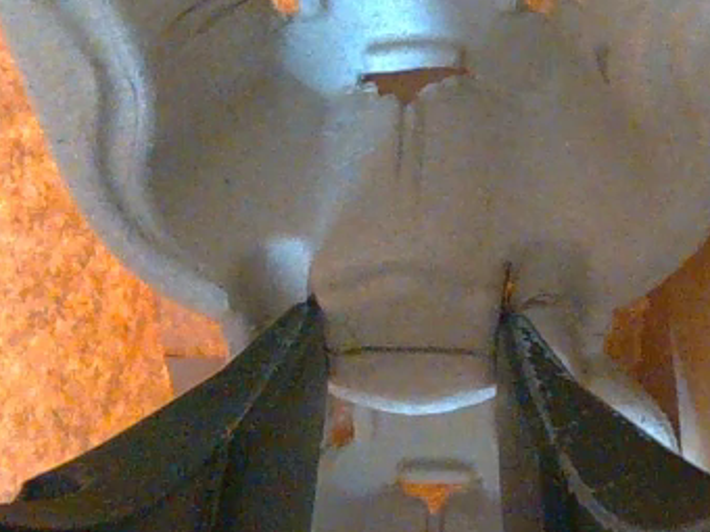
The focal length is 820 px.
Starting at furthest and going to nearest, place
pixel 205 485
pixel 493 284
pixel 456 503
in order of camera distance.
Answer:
pixel 456 503 > pixel 493 284 > pixel 205 485

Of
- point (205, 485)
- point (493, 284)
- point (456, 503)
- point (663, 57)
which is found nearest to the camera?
point (205, 485)

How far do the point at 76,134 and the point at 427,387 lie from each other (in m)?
0.067

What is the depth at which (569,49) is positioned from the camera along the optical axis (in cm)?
12.5

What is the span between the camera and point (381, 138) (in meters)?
0.136

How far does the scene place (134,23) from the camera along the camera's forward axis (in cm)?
11.2

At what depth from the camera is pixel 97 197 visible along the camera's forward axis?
124 millimetres

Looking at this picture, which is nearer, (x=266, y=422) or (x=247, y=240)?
(x=266, y=422)

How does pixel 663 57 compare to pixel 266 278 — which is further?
pixel 266 278

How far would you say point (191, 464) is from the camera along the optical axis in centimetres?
8.0

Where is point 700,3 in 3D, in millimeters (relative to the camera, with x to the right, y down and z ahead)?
(43, -32, 94)

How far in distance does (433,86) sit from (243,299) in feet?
0.155

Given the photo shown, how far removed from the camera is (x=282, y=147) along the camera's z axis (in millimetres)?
139

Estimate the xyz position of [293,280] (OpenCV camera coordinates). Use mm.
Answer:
(-10, 2, 138)

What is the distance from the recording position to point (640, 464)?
77mm

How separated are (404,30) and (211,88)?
0.033 meters

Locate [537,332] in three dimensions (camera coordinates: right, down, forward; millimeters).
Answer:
(28, 10, 126)

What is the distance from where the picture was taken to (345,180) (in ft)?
0.447

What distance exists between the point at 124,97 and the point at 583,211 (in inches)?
2.76

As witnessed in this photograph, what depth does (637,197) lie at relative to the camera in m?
0.119

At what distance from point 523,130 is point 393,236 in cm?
2.8

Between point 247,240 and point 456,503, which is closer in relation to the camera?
point 247,240

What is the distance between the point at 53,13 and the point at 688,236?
9.3cm
